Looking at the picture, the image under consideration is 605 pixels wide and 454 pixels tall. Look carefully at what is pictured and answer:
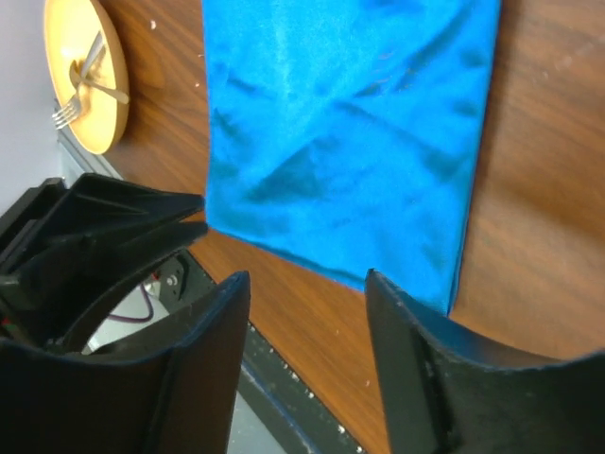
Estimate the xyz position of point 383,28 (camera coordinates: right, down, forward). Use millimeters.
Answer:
(43, -121, 219)

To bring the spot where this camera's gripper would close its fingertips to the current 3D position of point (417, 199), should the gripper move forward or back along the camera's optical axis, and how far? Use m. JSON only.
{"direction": "forward", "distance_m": 0.085}

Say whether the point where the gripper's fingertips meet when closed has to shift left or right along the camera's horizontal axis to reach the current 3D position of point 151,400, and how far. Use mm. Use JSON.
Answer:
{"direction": "left", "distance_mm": 23}

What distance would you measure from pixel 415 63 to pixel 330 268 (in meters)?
0.160

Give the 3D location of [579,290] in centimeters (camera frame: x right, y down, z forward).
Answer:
(14.1, 3.0, 19.3)

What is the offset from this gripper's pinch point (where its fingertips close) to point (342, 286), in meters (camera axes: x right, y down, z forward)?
(0.028, 0.025, 0.154)

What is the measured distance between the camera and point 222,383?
100mm

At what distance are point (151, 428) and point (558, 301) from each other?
213 millimetres

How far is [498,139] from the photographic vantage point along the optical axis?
0.649ft

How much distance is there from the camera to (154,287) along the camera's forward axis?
53.3 cm

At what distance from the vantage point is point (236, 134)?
1.068 feet

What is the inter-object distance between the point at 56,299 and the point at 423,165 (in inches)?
9.08

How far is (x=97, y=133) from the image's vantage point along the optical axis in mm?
485

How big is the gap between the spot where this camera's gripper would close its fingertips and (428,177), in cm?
11.7

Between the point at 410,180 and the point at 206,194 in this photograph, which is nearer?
the point at 410,180

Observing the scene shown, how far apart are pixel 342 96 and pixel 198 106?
173mm

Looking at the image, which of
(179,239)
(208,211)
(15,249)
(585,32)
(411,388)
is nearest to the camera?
(411,388)

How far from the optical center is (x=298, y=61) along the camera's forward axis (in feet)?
0.871

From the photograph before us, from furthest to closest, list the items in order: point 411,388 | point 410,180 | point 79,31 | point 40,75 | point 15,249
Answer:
point 40,75 → point 79,31 → point 410,180 → point 15,249 → point 411,388

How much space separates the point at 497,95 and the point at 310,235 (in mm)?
166

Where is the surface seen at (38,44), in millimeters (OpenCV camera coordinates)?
(-388, -268, 525)

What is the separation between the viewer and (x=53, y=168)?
66.7 centimetres

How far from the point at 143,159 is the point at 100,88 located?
9.1cm

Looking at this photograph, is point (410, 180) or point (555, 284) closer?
point (555, 284)

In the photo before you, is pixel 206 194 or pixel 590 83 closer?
pixel 590 83

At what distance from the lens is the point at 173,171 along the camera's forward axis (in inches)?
16.78

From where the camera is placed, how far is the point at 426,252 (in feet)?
0.789
